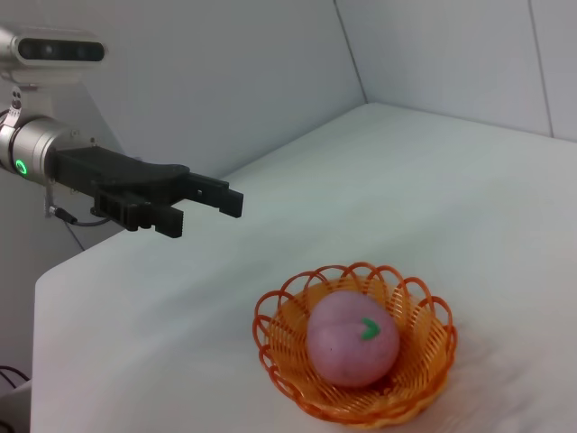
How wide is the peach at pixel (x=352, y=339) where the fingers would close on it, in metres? 0.066 m
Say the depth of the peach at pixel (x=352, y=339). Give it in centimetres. 37.4 cm
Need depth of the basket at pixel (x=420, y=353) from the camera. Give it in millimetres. 386 mm
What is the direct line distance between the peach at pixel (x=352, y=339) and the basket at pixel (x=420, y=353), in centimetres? 5.2 cm
